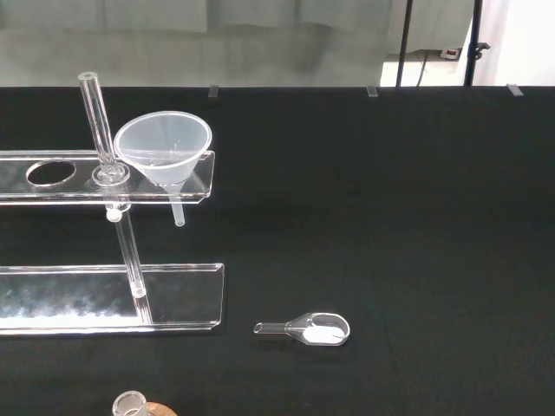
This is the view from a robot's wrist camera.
the point at (365, 109) distance from viewpoint (meters): 0.980
the point at (406, 269) z-depth (meters): 0.673
measured depth of the point at (206, 364) (meters): 0.564
which farther the point at (146, 46) vs the point at (303, 199): point at (146, 46)
3D dist the point at (371, 360) to the point at (406, 269) (meters): 0.147
